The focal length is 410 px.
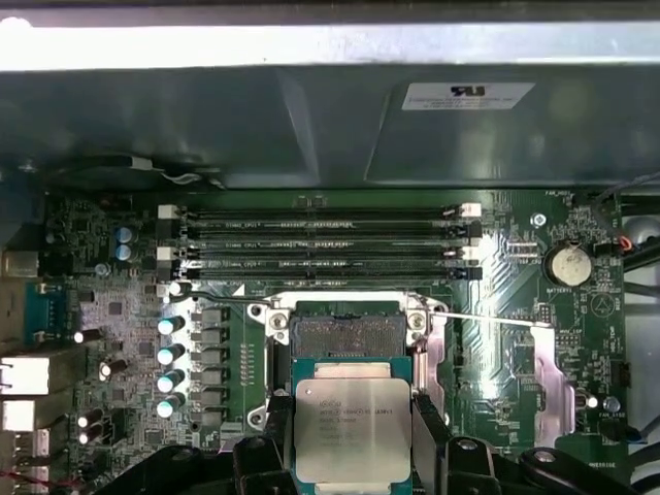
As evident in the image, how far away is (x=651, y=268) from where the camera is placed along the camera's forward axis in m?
0.23

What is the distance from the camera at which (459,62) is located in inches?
2.55

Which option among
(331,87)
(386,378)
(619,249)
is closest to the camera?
(331,87)

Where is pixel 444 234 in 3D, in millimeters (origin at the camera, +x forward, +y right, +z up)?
(207, 59, 9)

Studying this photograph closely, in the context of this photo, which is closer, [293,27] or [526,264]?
[293,27]

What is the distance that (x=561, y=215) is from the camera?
0.21 meters

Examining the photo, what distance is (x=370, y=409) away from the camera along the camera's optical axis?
0.15 m

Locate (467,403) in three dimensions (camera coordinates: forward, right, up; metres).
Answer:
(0.208, 0.071, -0.078)

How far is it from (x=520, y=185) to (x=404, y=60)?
17.0 cm

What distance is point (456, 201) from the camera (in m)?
0.21

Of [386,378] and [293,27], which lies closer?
[293,27]

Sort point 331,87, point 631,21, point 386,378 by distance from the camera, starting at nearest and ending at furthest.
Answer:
point 631,21
point 331,87
point 386,378

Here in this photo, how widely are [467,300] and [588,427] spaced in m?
0.09

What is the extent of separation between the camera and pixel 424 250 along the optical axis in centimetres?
20.9

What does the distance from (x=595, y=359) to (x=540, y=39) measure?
0.652 ft

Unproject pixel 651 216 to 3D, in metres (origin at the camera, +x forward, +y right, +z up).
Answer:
(0.227, 0.182, 0.020)

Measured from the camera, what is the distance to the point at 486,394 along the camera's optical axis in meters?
0.21

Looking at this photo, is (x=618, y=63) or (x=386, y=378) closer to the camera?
(x=618, y=63)

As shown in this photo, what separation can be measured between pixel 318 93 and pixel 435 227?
0.408ft

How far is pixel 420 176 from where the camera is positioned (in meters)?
0.20

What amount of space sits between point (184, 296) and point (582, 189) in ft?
0.70

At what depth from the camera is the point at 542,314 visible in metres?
0.21

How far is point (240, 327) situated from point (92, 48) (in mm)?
163
